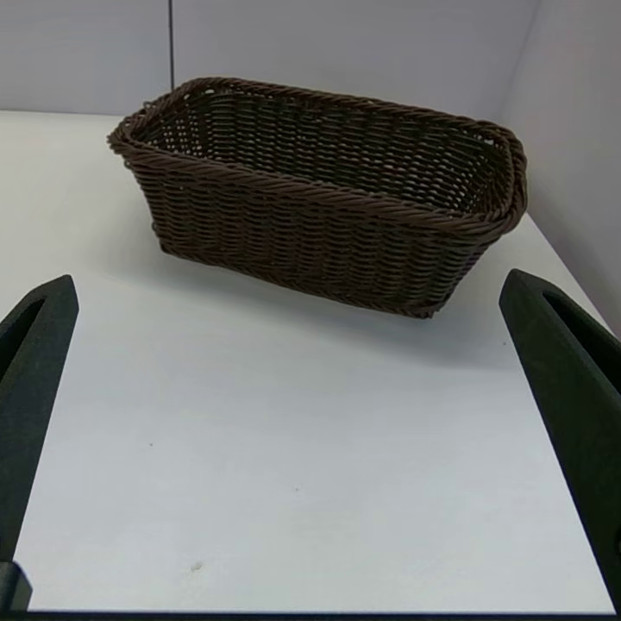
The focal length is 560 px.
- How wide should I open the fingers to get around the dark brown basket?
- About 10.4 inches.
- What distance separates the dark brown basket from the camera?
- Roughly 13.7 inches from the viewpoint.
